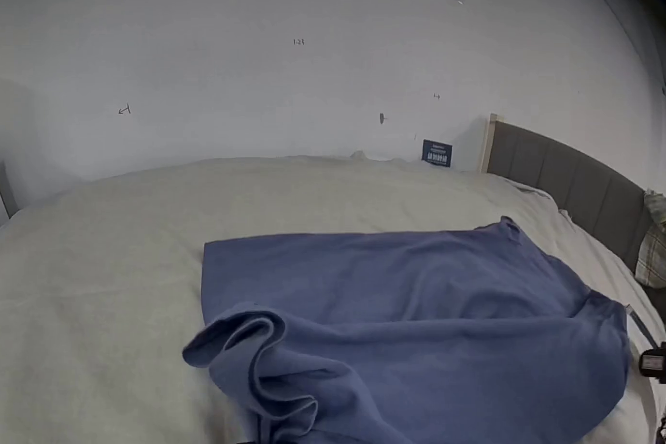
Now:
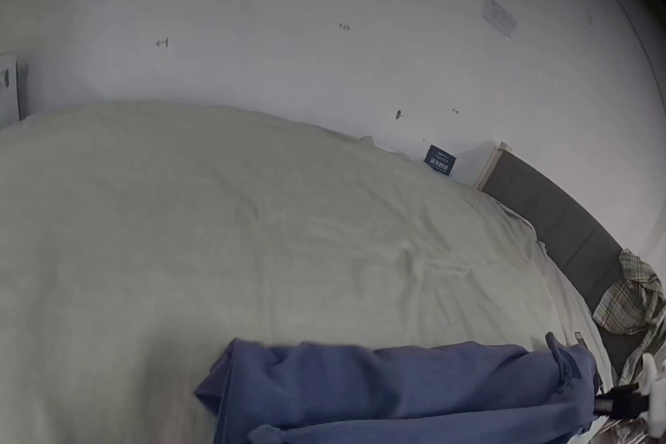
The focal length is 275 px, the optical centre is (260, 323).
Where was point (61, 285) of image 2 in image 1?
out of view
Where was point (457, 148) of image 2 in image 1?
[449, 135]
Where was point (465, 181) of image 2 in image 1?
[468, 167]
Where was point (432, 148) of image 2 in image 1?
[425, 143]
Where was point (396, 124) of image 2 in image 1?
[383, 129]
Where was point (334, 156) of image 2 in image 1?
[326, 190]
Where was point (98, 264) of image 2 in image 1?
[68, 433]
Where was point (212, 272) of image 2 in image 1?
[189, 430]
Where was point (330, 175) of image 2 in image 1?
[325, 219]
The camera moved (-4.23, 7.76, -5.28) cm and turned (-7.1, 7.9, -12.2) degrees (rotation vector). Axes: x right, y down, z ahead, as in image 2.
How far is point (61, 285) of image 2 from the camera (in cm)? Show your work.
In image 1: out of view, so can't triangulate
Depth by eye ≈ 17.9 cm
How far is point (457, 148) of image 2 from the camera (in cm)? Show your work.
In image 1: (449, 135)
Lens distortion: too large to triangulate
Depth by eye ≈ 92.7 cm
